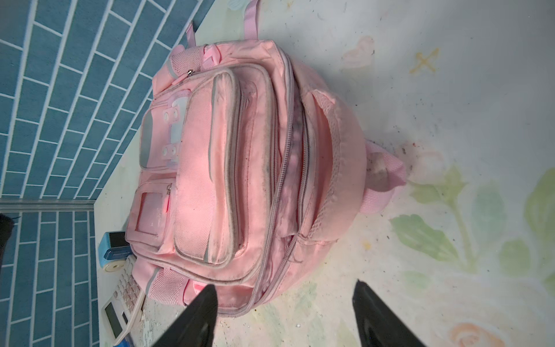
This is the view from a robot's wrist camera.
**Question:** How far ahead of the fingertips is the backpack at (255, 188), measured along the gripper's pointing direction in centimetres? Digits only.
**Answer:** 11.2

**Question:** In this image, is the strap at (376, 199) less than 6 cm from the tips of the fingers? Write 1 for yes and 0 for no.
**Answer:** 0

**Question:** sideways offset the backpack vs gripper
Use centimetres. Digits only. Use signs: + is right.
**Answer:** -2.7

